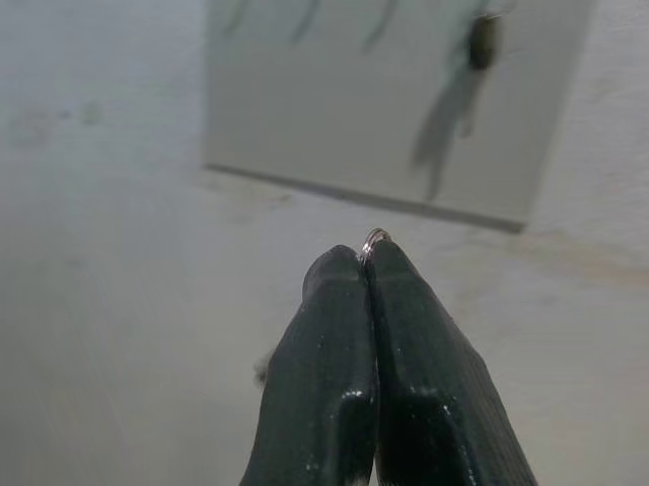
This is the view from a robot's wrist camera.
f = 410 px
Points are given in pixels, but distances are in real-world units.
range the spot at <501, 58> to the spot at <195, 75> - 267mm
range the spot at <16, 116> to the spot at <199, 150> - 254mm
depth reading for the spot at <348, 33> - 329mm
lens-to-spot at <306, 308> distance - 71mm
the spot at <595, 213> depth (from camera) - 305mm
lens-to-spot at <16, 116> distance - 480mm
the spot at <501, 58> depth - 296mm
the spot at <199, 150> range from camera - 407mm
